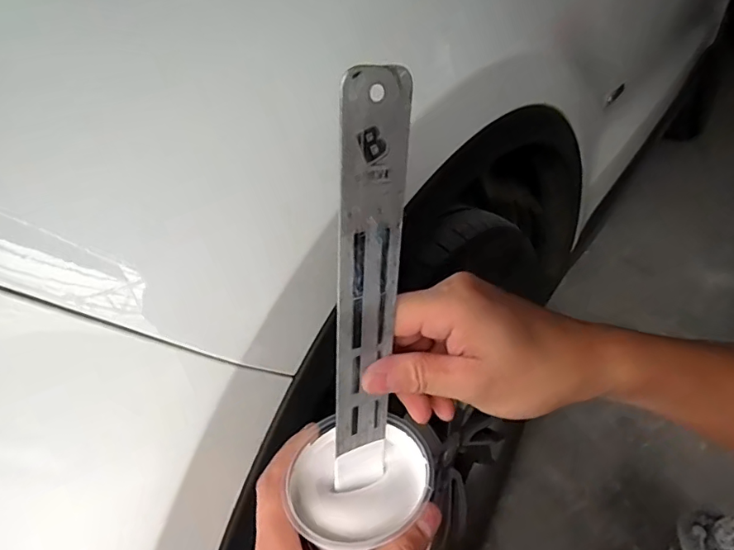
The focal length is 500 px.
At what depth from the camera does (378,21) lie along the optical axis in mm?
709

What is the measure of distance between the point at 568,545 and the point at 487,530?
0.570ft

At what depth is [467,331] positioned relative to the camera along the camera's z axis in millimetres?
243

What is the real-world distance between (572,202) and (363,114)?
73.9 cm

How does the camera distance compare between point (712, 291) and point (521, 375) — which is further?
point (712, 291)

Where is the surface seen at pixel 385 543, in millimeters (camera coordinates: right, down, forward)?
(10, 137, 254)

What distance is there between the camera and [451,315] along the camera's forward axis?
244 mm

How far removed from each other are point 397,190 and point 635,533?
1.058 metres

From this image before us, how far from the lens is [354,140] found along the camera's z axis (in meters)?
0.202

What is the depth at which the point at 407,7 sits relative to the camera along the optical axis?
2.286 feet

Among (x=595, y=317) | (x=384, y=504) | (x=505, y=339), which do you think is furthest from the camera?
(x=595, y=317)

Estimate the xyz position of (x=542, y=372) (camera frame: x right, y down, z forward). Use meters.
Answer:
(0.085, 0.047, 0.241)

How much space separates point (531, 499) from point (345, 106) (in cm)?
102.6

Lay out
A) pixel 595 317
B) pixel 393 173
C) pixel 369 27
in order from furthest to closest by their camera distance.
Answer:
pixel 595 317 > pixel 369 27 > pixel 393 173

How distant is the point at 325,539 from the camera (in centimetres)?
25.8

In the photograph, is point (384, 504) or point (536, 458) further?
point (536, 458)

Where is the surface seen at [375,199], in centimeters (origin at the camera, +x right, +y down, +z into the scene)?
(0.4, -3.3, 21.8)

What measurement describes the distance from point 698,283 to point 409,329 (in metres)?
1.569

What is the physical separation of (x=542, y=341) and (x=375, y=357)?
0.279 feet

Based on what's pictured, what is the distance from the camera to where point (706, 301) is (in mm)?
1492

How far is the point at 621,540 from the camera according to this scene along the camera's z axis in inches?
37.58

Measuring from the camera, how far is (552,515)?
0.991 meters
